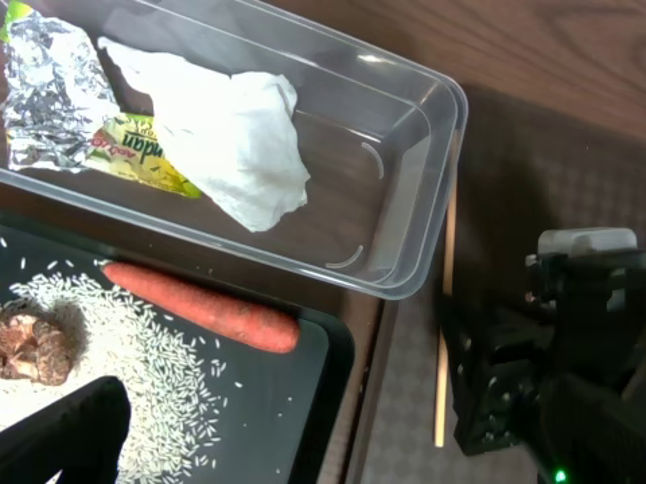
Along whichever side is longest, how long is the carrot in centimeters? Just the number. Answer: 13.1
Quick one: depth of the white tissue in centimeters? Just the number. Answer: 29.0
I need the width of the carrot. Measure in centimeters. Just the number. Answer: 2.2
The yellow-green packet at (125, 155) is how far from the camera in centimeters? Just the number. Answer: 29.0
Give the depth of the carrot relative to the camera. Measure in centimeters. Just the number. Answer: 28.3
